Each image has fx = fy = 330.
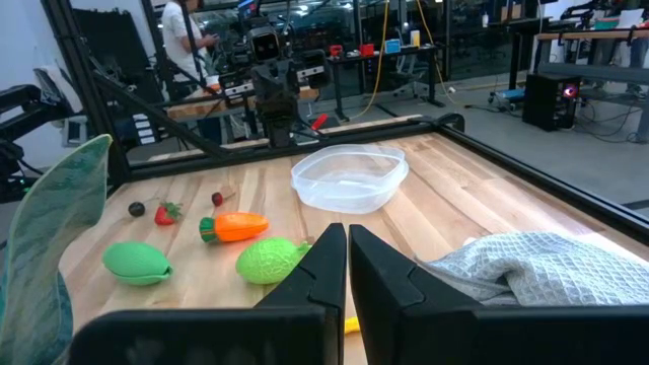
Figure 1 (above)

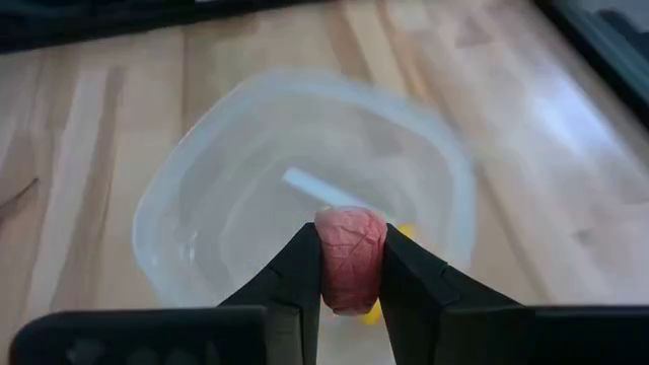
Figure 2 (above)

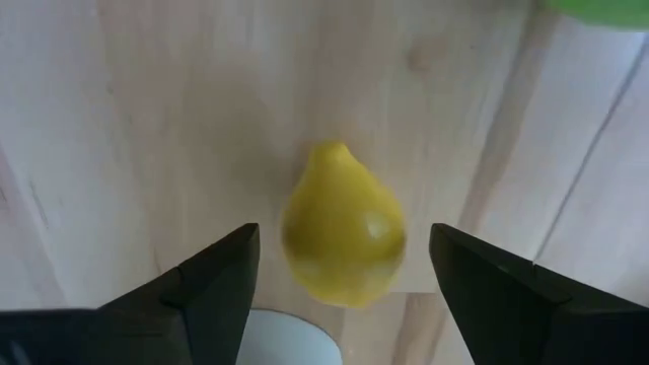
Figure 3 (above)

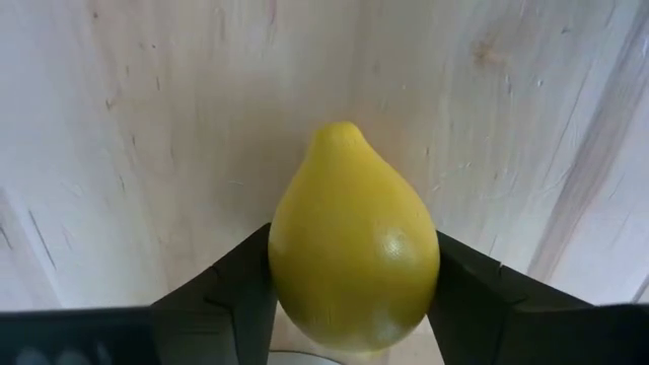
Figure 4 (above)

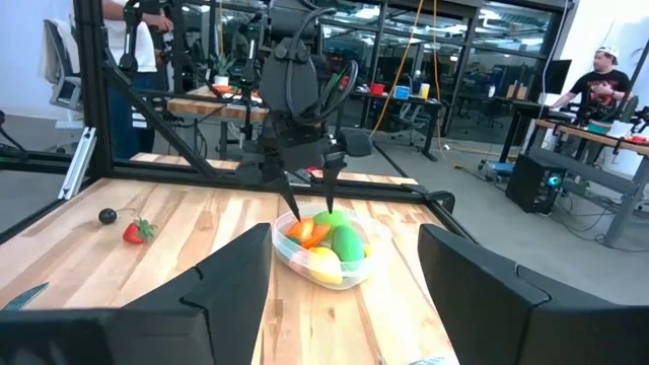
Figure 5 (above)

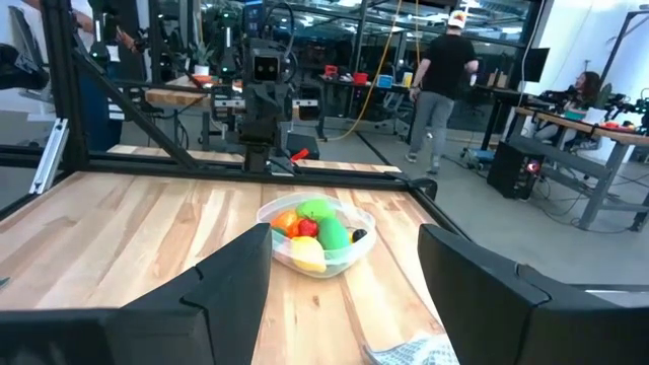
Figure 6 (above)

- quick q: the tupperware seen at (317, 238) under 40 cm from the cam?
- no
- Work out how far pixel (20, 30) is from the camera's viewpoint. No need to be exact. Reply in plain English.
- Roughly 243 cm from the viewpoint.
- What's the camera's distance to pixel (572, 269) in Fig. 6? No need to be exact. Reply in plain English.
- I'd estimate 213 cm.
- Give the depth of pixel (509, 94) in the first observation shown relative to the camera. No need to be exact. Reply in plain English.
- 382 cm.
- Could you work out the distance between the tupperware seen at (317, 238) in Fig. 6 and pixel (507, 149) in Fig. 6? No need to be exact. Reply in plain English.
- roughly 346 cm
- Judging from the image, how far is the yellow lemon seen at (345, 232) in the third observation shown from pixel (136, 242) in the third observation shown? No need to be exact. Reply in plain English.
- About 10 cm.
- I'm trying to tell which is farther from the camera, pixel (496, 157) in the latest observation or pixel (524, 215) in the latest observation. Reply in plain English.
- Probably pixel (496, 157) in the latest observation.
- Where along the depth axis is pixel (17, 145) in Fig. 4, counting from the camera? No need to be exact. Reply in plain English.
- It's about 10 cm away.
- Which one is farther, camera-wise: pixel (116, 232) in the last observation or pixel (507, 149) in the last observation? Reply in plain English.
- Looks like pixel (507, 149) in the last observation.
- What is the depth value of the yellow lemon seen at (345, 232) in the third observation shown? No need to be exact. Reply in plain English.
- Around 11 cm.
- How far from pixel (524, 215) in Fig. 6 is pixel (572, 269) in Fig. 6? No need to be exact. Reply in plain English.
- approx 77 cm
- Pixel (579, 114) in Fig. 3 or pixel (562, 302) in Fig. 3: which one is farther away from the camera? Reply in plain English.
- Pixel (579, 114) in Fig. 3 sits farther back.
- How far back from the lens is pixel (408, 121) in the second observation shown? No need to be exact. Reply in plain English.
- Roughly 26 cm from the viewpoint.
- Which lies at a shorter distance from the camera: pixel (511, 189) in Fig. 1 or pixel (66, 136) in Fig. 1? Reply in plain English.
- Pretty sure it's pixel (511, 189) in Fig. 1.
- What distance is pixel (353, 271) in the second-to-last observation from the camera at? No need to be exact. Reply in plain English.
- The camera is 43 cm from pixel (353, 271) in the second-to-last observation.
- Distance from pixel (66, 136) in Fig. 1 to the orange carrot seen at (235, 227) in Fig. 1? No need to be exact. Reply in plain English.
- Estimated: 301 cm.
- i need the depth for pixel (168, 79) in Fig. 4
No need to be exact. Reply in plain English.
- 9 cm or so.
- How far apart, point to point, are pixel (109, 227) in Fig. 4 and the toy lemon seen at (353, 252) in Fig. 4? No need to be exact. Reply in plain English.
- Around 9 cm, point to point.
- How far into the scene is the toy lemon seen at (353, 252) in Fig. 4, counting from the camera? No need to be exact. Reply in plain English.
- Roughly 7 cm from the viewpoint.
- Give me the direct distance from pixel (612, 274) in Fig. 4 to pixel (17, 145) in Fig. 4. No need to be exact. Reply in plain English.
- The distance is about 20 cm.
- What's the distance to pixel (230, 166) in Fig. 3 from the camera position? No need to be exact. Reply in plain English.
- I'd estimate 13 cm.
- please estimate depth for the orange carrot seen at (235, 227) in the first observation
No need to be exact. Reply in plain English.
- 43 cm.
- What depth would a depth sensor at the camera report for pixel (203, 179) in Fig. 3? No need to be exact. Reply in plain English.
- Somewhere near 13 cm.
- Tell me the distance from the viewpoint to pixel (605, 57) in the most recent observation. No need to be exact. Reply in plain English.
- It's 360 cm away.
